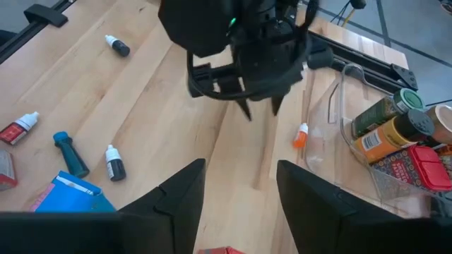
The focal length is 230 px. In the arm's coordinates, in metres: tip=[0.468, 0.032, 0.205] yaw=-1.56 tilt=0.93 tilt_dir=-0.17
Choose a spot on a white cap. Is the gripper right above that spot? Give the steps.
White cap: at (27, 121)
Where the gripper would land: (191, 229)
Offset right in the picture: about -0.220 m
Offset up in the picture: about 0.114 m
Picture right, in the arm's axes = (cos(yaw), sin(yaw)) = (cos(-1.56), sin(-1.56)) = (0.011, -1.000)
Picture up, in the arm's axes = (-sin(yaw), cos(yaw)) = (1.000, 0.011)
Move = offset right * picture right + offset up * picture up = -0.220 * (0.011, -1.000) + 0.114 * (1.000, 0.011) = (0.112, 0.221) m
Target = tip + move = (0.468, 0.032) + (0.112, 0.221) = (0.580, 0.253) m
Length of the move = sqrt(0.112^2 + 0.221^2) = 0.248 m
Lined up (within 0.02 m)? 0.248 >= 0.02, so no
